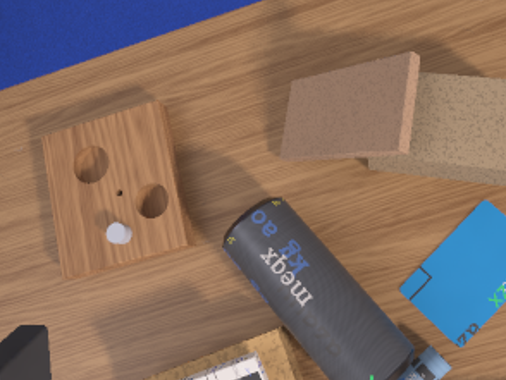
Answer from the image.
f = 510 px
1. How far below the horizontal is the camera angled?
73°
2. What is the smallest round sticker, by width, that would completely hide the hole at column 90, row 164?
3 centimeters
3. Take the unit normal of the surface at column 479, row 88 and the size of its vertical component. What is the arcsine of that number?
90°
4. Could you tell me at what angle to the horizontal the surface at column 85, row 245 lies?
0°
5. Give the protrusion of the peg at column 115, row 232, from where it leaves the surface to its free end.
1 centimeter
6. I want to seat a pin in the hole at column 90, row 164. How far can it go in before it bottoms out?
1 centimeter
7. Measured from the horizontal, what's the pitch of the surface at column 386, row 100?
38°
